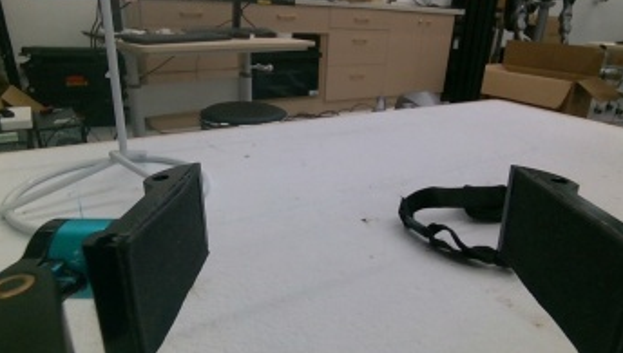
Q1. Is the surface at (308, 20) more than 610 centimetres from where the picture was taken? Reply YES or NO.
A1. NO

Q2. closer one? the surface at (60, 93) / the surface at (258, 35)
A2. The surface at (258, 35) is nearer.

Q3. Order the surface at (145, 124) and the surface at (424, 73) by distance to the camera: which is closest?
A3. The surface at (145, 124) is closest.

